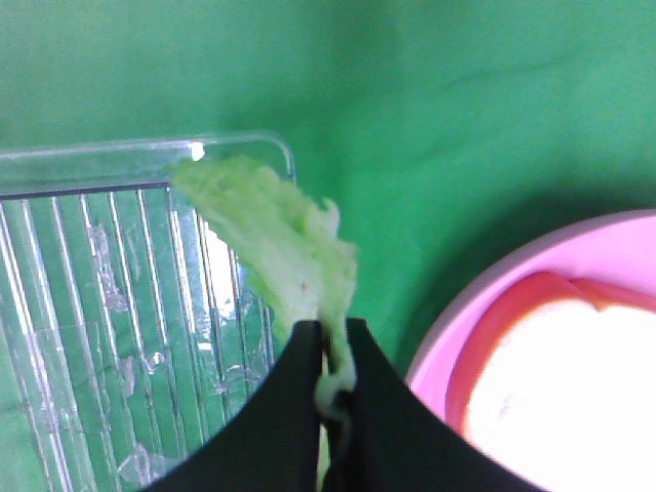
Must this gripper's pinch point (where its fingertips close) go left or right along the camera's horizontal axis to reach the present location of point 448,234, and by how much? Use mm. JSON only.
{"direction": "right", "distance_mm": 53}

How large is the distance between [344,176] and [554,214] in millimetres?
93

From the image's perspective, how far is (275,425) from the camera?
0.075 meters

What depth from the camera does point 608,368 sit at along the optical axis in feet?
0.699

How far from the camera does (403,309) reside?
0.227 metres

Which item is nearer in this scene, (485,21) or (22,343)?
(485,21)

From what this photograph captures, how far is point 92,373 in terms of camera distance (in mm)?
223

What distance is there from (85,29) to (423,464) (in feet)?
0.609

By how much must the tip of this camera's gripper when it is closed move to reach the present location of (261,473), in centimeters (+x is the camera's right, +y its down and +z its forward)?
(-0.8, -0.1, -5.8)

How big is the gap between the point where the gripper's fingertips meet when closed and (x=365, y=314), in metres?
0.107

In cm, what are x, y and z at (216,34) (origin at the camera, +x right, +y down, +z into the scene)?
(-4.0, -7.0, 18.8)

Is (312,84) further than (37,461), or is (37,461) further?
(37,461)

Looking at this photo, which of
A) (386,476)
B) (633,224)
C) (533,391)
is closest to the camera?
(386,476)

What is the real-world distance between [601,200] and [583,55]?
6.1cm

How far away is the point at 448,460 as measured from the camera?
6.5cm

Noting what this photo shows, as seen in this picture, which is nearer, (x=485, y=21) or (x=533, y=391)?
(x=485, y=21)

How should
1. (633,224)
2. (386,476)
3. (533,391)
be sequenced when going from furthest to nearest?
(533,391), (633,224), (386,476)

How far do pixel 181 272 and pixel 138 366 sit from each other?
4.9 cm

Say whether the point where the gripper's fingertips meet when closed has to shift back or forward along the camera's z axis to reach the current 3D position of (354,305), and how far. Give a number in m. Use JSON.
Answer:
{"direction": "forward", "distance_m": 0.103}

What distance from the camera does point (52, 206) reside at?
0.201m

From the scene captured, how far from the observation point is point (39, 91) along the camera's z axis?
0.622 ft

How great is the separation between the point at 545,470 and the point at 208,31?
23.1 cm

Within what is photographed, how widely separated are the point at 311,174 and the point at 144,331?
99mm

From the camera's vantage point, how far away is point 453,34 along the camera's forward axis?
0.640 feet

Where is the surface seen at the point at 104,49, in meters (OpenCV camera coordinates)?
(-0.081, -0.064, 0.187)

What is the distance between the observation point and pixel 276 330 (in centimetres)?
22.0

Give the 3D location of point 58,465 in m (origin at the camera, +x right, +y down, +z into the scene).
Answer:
(-0.122, 0.111, 0.233)
